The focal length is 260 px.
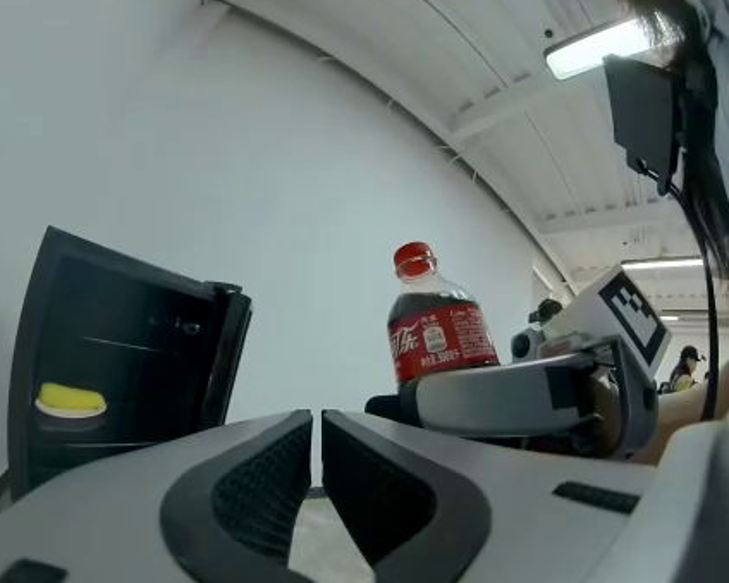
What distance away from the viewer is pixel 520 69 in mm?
1396

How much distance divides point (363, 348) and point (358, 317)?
18.8 centimetres

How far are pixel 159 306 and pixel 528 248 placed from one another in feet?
12.423

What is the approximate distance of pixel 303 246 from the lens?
4.231 ft

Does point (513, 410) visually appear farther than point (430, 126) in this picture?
No

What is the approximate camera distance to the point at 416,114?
71.75 inches

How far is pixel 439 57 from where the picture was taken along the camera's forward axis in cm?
145.9

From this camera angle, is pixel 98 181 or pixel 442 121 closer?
pixel 98 181

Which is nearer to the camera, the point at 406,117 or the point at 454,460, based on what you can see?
the point at 454,460

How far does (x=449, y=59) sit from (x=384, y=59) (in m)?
0.469

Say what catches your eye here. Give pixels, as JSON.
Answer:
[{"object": "bottle", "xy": [441, 329]}]

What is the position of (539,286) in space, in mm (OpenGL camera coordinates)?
(2449, 54, -3407)

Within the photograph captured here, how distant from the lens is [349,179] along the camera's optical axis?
1477mm

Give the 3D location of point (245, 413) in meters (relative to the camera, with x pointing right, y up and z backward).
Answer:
(-0.550, -0.593, -1.090)

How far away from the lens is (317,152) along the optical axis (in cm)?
134.5

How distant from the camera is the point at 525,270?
306.4 centimetres

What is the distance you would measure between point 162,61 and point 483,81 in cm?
210.6

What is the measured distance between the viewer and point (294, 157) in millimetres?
1262
